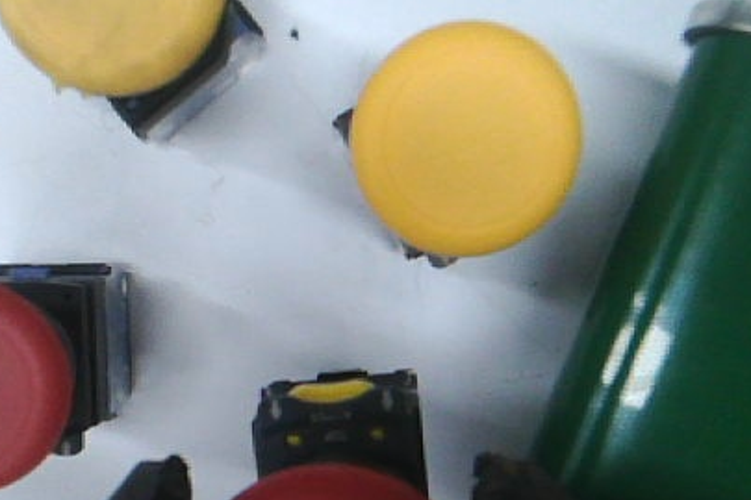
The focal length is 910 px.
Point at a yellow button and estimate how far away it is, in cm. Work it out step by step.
Pixel: (466, 119)
Edge pixels: (384, 221), (549, 56)
Apparent span = √((549 - 384)² + (221 - 56)²) = 233 px
Actual span ≈ 3.8 cm
Distance = focal length × actual span / apparent span = 910 × 3.8 / 233 = 14.8 cm
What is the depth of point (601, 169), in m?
0.23
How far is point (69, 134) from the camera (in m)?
0.22
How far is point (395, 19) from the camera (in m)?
0.22
